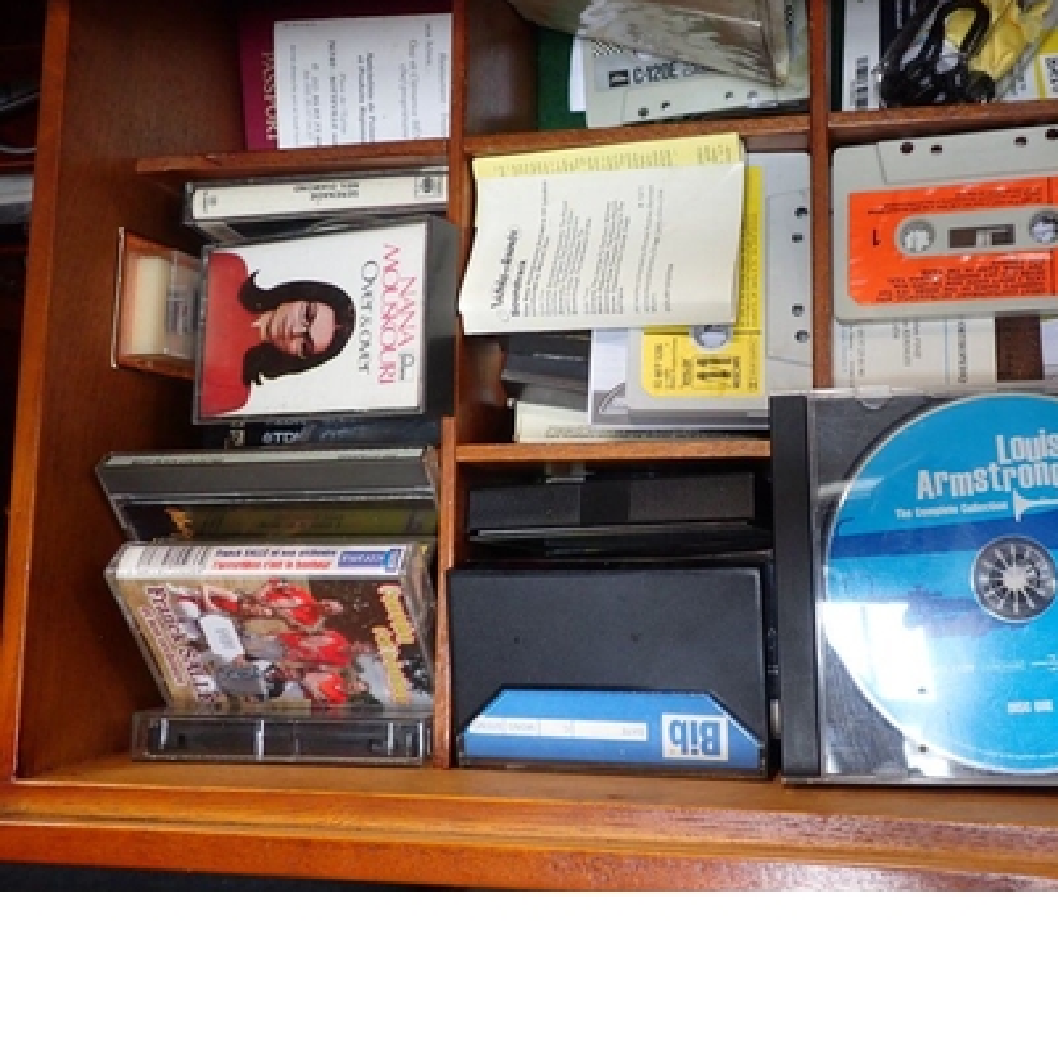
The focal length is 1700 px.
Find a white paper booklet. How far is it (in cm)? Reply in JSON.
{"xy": [605, 244], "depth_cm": 57.3}
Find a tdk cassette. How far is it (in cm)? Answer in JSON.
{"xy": [990, 222], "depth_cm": 56.2}
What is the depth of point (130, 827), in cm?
51.5
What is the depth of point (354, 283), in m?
0.591
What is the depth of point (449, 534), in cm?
56.2
